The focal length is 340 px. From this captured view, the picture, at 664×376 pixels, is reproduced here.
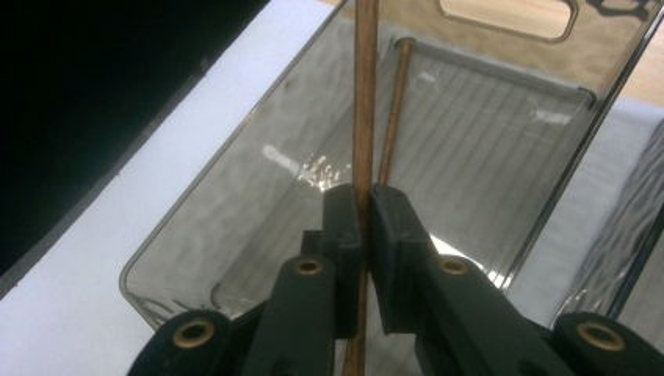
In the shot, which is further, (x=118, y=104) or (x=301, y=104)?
(x=118, y=104)

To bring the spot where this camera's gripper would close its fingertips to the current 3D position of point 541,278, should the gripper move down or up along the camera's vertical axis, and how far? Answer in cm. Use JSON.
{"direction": "down", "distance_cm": 4.3}

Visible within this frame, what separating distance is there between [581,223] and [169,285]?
0.241 m

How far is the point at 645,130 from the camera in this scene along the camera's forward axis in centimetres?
20.2

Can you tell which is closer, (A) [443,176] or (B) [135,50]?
(A) [443,176]

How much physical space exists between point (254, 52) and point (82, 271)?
0.245 metres

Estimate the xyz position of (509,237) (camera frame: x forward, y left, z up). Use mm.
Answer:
(198, -104, -29)

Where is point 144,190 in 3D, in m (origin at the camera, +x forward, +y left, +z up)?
(0.295, 0.162, -0.002)

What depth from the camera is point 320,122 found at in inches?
9.84

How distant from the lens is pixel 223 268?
0.777ft

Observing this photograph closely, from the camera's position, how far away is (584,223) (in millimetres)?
192

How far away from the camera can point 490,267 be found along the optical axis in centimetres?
19.5

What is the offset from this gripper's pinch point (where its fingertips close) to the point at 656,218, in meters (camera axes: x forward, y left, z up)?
(0.007, -0.106, -0.004)

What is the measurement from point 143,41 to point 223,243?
1.054m

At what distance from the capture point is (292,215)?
0.803 ft

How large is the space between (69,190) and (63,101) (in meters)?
0.326

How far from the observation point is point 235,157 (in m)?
0.201

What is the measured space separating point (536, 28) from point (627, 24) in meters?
0.045

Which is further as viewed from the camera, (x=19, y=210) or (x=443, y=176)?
(x=19, y=210)

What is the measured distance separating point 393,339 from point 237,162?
0.138 meters

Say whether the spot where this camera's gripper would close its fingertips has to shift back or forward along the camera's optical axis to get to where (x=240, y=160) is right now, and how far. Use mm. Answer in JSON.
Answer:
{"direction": "forward", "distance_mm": 93}

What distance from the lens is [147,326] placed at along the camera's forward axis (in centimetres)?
24.3

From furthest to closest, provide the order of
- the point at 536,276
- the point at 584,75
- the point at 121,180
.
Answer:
the point at 121,180
the point at 584,75
the point at 536,276

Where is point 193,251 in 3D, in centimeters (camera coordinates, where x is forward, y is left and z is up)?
(20.8, 8.5, -3.9)

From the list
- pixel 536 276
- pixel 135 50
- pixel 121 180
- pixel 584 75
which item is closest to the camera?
pixel 536 276

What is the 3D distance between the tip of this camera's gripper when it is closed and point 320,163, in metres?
0.146

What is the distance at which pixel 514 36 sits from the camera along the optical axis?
223mm
